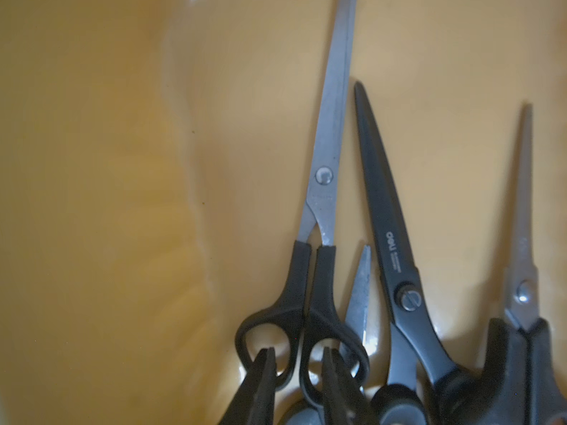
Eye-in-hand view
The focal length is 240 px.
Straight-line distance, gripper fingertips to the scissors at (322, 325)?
1.2 cm.

